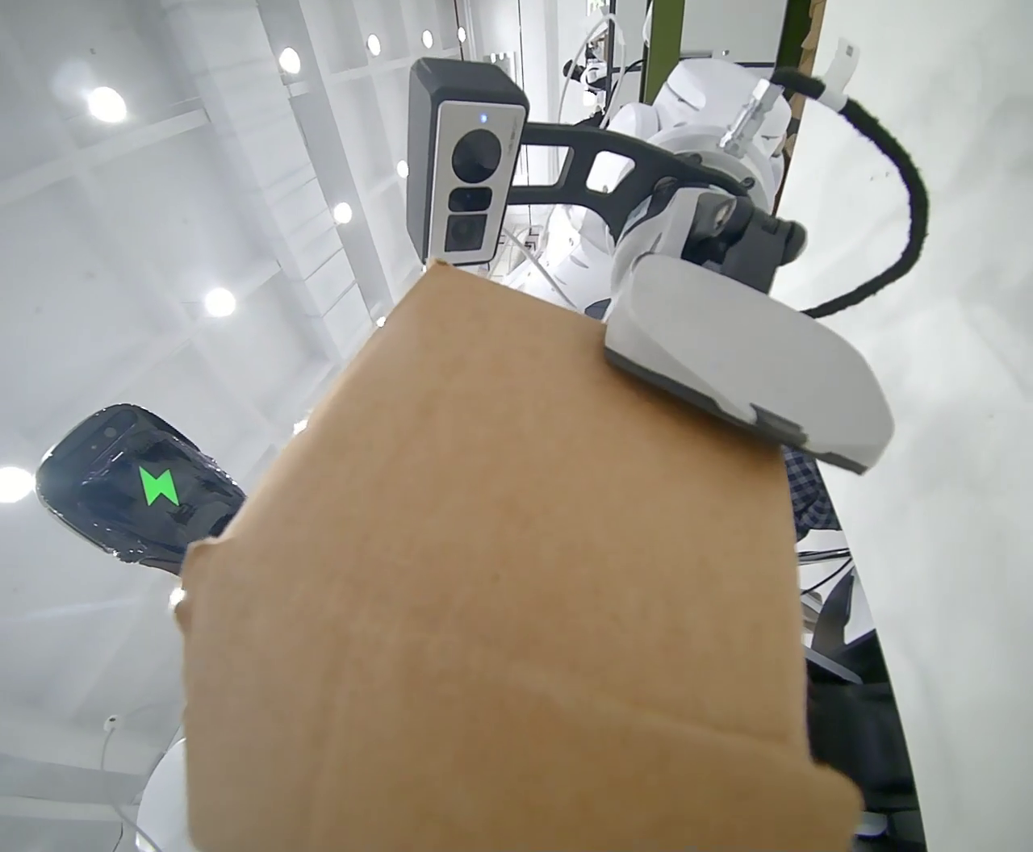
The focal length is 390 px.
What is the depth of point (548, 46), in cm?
543.0
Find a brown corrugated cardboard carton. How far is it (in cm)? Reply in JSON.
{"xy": [457, 628], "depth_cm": 5.2}
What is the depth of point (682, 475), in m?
0.066
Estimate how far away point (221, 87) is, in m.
3.341
